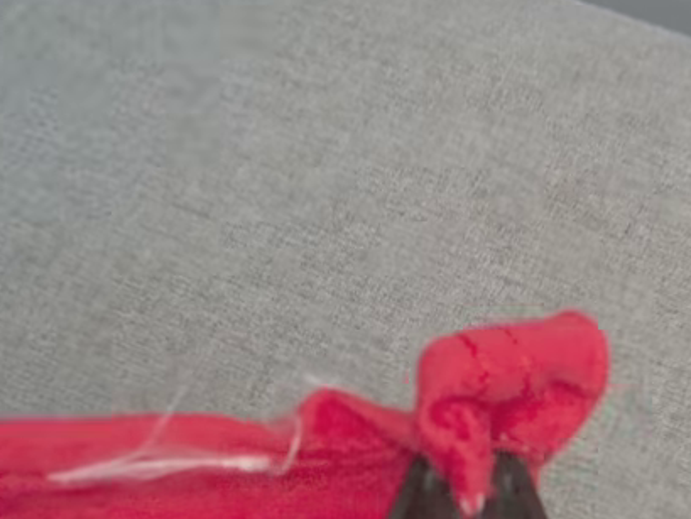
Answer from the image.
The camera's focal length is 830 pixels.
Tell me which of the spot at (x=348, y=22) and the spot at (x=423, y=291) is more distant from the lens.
the spot at (x=348, y=22)
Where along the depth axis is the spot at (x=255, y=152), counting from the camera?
about 25.6 cm
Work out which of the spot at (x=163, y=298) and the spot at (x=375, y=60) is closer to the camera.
the spot at (x=163, y=298)
